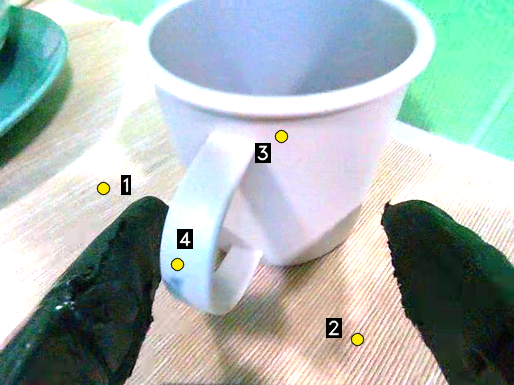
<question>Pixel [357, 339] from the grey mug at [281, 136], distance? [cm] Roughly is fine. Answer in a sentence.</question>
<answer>The real-world distance between pixel [357, 339] and the grey mug at [281, 136] is approximately 8 centimetres.</answer>
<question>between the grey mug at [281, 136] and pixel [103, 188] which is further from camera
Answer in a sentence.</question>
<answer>Comparing how far the grey mug at [281, 136] and pixel [103, 188] are from the camera, the farther is pixel [103, 188].</answer>
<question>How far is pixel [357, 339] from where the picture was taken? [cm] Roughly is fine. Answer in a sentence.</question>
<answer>Along the camera's viewing axis, pixel [357, 339] is 11 centimetres out.</answer>
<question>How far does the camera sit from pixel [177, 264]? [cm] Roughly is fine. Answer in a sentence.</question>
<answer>The distance between the camera and pixel [177, 264] comes out to 7 centimetres.</answer>
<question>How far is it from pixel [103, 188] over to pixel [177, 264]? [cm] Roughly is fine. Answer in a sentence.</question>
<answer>The estimated distance from pixel [177, 264] to pixel [103, 188] is 11 centimetres.</answer>
